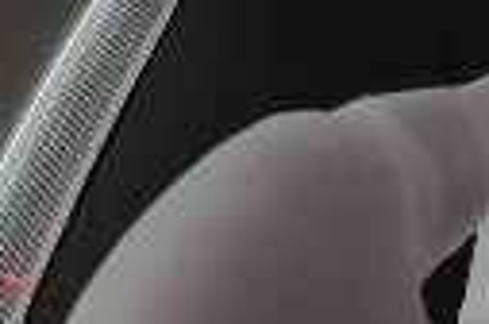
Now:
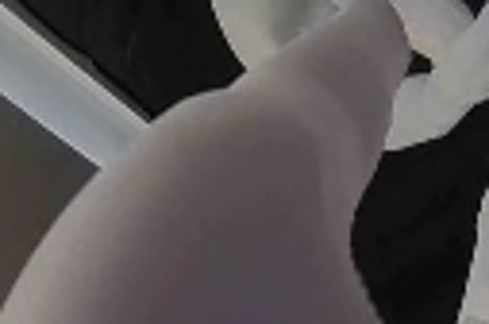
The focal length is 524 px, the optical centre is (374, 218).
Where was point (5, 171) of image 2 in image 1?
out of view
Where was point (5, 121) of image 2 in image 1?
out of view
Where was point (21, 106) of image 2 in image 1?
out of view
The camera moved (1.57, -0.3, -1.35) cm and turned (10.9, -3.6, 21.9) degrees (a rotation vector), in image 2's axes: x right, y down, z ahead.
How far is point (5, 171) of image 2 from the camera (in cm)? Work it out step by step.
Match in image 1: out of view, so can't triangulate
Depth ≈ 120.0 cm
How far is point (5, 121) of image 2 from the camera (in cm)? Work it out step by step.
Match in image 1: out of view, so can't triangulate
Depth ≈ 122.7 cm
